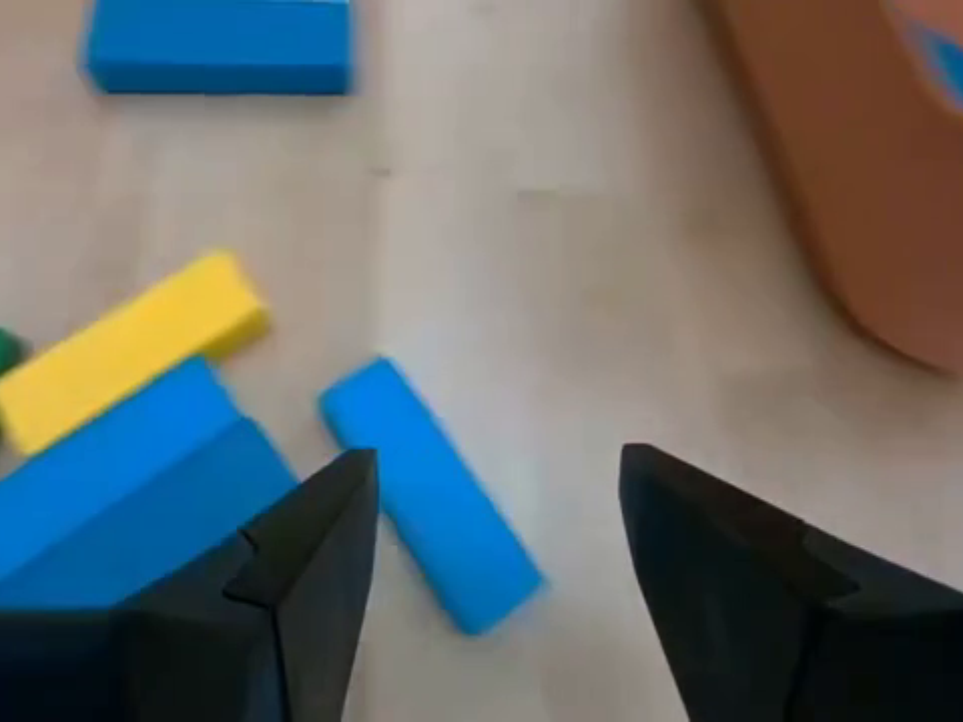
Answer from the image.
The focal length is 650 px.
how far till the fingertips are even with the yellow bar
approx. 0.075 m
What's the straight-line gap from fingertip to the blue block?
approx. 0.066 m
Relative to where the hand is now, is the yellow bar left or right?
left
